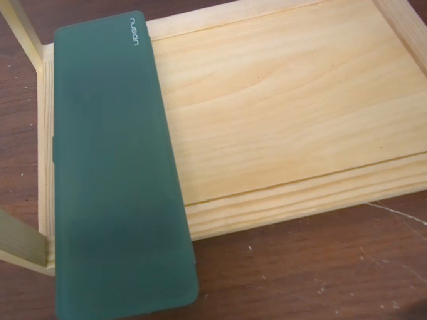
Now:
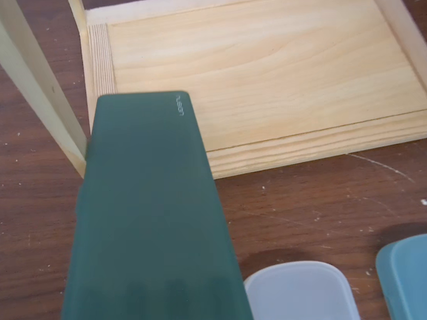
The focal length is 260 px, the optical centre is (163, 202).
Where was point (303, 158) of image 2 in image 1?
[298, 212]
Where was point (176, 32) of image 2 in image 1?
hidden
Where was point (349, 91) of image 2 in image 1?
[355, 123]
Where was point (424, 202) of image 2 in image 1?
out of view
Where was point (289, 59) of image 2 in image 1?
[279, 87]
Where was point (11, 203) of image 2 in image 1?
out of view
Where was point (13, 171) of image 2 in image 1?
out of view
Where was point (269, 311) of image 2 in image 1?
out of view
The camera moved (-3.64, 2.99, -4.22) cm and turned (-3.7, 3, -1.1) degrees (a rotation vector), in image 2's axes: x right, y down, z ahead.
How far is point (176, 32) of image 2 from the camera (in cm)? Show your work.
In image 1: hidden, so can't triangulate
Depth by eye ≈ 24.7 cm
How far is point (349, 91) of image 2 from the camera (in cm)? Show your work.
In image 1: (355, 123)
Lens distortion: small, but non-square pixels can throw off triangulation
Depth by eye ≈ 22.5 cm
